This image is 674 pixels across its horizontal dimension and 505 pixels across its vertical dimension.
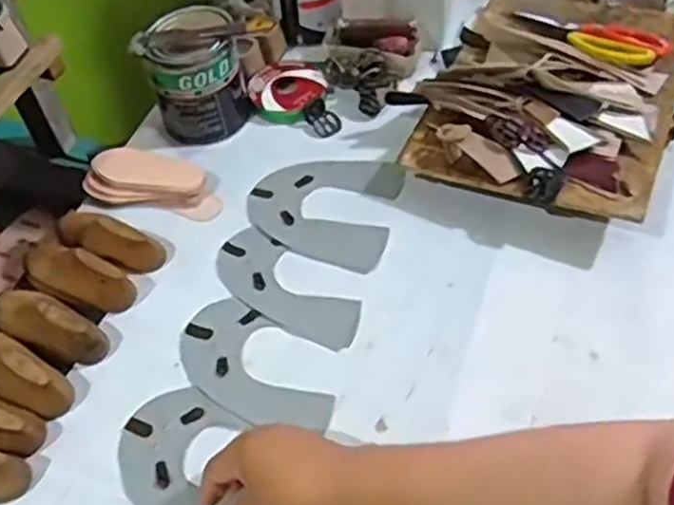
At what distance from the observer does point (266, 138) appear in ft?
2.974

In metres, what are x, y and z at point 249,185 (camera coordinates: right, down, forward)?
(-0.102, -0.079, 0.856)

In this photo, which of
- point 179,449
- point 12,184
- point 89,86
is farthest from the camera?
point 89,86

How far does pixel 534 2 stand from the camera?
38.63 inches

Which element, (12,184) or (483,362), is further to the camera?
(12,184)

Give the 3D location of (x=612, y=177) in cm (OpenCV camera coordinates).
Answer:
(28.1, -7.7, 75.2)

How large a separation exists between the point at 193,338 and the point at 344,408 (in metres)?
0.168

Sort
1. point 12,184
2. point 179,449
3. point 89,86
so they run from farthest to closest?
point 89,86 → point 12,184 → point 179,449

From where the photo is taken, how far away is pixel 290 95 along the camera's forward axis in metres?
0.934

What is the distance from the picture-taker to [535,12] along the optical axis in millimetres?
961

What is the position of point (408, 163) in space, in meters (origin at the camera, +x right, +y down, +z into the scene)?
(0.078, -0.099, 0.807)

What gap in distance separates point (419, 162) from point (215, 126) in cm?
26.0

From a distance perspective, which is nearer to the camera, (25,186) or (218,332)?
(218,332)

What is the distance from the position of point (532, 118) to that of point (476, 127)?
0.063 m

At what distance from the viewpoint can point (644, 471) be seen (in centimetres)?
44.3

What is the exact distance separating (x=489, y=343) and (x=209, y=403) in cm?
27.4

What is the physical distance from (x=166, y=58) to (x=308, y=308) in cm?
32.7

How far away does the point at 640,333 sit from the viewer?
28.71 inches

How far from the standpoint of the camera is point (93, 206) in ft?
2.793

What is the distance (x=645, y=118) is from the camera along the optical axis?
31.11 inches

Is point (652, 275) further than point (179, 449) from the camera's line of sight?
Yes

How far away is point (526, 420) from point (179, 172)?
0.464 metres

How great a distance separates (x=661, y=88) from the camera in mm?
854
